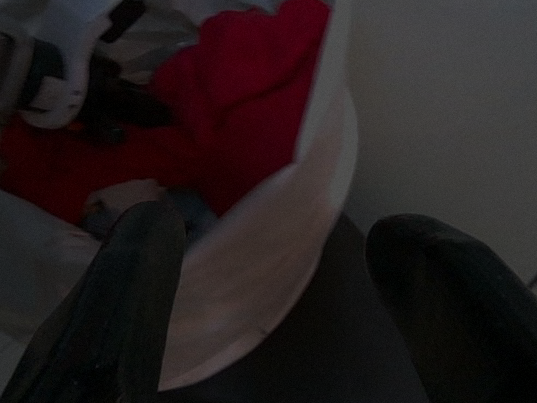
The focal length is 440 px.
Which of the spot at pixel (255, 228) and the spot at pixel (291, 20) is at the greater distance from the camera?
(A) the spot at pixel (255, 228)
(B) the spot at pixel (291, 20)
(B)
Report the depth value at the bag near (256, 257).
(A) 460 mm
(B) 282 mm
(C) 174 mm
(B)
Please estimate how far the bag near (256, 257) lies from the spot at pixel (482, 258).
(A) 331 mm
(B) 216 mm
(B)
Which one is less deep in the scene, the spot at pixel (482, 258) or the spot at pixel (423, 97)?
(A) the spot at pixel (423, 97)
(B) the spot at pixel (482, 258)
(B)
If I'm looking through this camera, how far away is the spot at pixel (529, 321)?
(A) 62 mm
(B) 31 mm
(A)
